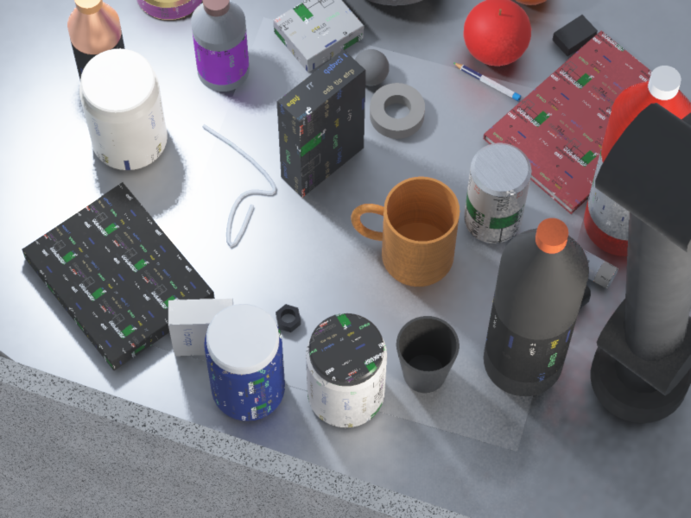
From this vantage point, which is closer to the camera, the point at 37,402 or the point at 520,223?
the point at 37,402

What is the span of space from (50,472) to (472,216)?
606 mm

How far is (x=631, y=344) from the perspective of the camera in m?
1.887

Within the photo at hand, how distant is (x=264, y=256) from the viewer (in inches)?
82.84

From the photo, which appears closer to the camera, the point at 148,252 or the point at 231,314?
the point at 231,314

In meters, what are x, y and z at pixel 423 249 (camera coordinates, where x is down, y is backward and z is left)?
(-0.010, -2.005, -0.084)

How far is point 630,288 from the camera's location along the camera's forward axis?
1.715 m

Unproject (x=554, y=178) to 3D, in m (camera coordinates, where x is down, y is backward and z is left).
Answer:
(-0.092, -2.135, -0.240)

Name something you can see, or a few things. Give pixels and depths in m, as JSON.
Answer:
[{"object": "nut", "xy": [288, 311], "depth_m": 2.067}, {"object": "box", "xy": [193, 323], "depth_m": 1.976}]

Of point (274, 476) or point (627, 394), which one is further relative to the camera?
point (627, 394)

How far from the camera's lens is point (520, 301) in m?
1.827

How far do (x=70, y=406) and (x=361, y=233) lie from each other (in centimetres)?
63.6

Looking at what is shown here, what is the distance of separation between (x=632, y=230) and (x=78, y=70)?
33.14 inches

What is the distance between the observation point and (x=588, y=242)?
2.114 meters

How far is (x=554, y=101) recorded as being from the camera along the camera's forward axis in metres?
2.180

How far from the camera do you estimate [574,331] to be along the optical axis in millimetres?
2066

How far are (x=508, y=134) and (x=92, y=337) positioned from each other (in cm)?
53.3

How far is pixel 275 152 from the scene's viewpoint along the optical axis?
85.16 inches
